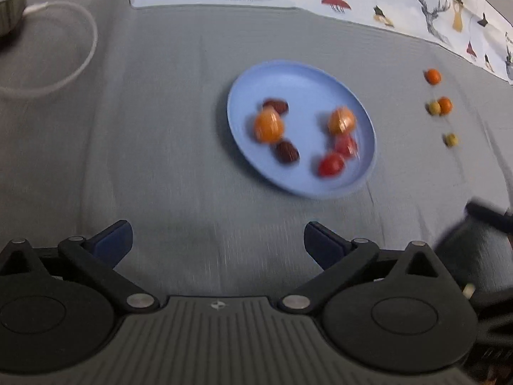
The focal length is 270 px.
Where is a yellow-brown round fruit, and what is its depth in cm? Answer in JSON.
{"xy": [268, 125], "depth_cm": 28.9}
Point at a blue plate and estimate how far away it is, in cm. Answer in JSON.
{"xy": [312, 94], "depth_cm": 34.6}
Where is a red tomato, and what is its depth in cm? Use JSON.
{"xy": [331, 165], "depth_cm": 27.8}
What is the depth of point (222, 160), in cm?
29.3
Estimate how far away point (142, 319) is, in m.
0.052
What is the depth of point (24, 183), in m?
0.154
